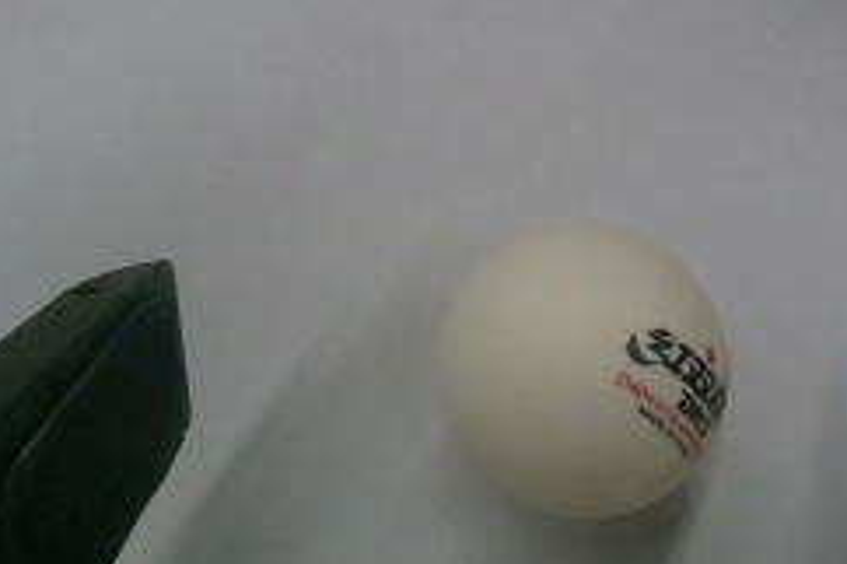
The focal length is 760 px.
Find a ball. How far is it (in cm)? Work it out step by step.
Pixel: (586, 369)
Edge pixels: (584, 229), (584, 516)
Size in pixels = 516 - 229 = 287 px
Actual size: about 3.7 cm
Distance = focal length * actual size / size in pixels = 760 * 3.7 / 287 = 9.8 cm
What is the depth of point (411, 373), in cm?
12.9
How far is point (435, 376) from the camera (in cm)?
12.9
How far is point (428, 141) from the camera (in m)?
0.160
